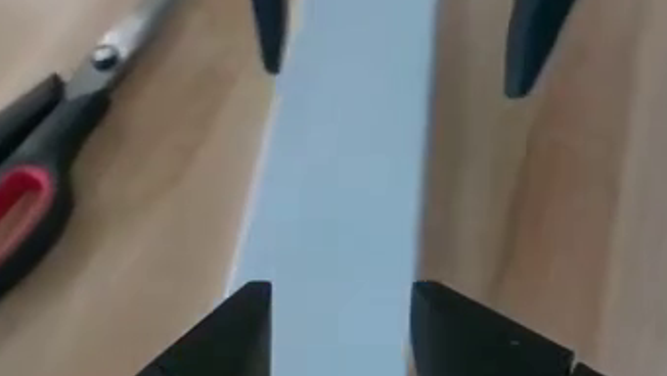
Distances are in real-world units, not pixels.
Q: Based on this photo, what's the distance between the spot at x=331, y=281 and the spot at x=51, y=46?
A: 15.1 cm
Q: What is the distance between the spot at x=6, y=112 and the spot at x=79, y=40, measured point to point?
A: 4.9 cm
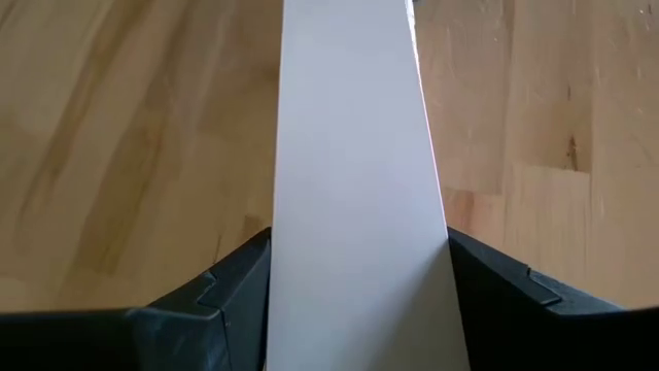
Q: Based on this photo, what's the distance between the spot at x=488, y=186 and the spot at x=130, y=60?
A: 23.1 cm
Q: What is the distance between the spot at x=350, y=272 and the spot at x=62, y=81, measured point to point?
A: 23.8 cm
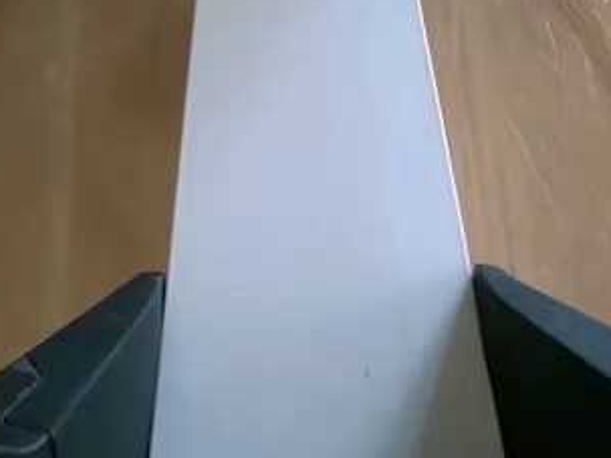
Q: Based on this photo, what's the distance between the spot at x=442, y=446 and the spot at x=363, y=440?
A: 1.0 cm
Q: What is the distance between the spot at x=17, y=132 and the spot at x=13, y=146, measured point to point?
A: 0.5 cm
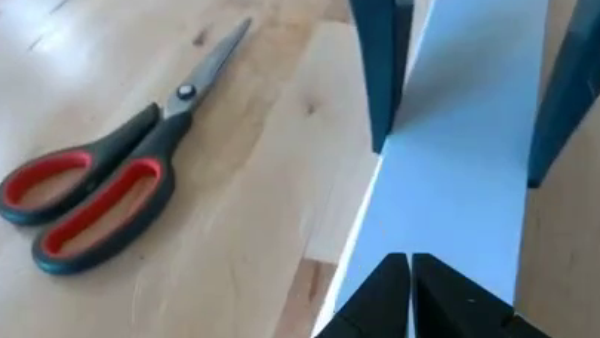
Q: Based on this photo, what's the distance between the spot at x=175, y=18 and the spot at x=217, y=187?
A: 16.0 cm
Q: What is the distance between the spot at x=500, y=88 and the spot at x=68, y=141, measured point to point?
A: 22.3 cm
